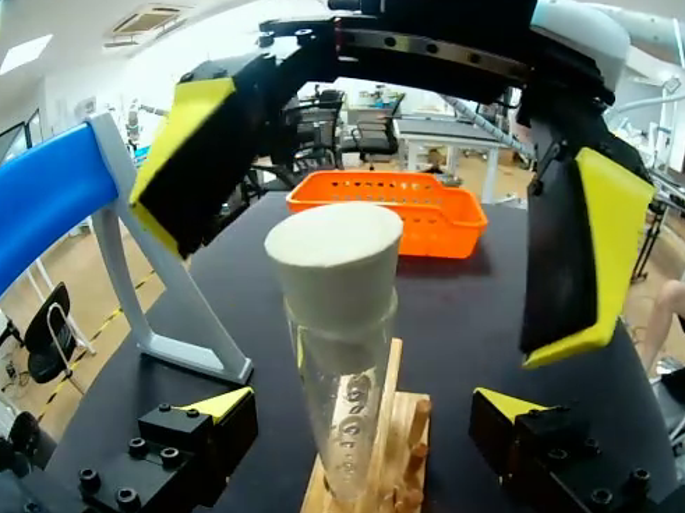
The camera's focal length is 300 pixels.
- the spot at pixel [416, 370] camera range: 10.7 inches.
- the spot at pixel [304, 470] camera range: 7.5 inches.
- the spot at pixel [360, 99] camera range: 149.2 inches.
- the spot at pixel [295, 186] camera range: 59.5 inches.
- the spot at pixel [424, 386] camera range: 10.0 inches.
- the spot at pixel [416, 459] camera range: 5.5 inches.
- 3D distance between the spot at pixel [304, 470] and the spot at pixel [424, 386]: 5.3 inches.
- the spot at pixel [232, 262] depth: 18.0 inches.
